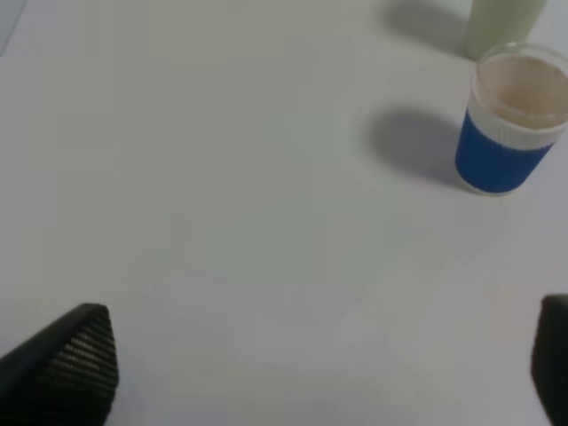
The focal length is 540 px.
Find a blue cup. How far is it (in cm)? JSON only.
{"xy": [516, 120], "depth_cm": 33.7}
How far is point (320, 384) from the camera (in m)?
0.34
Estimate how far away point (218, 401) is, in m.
0.33
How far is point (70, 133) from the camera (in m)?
0.45
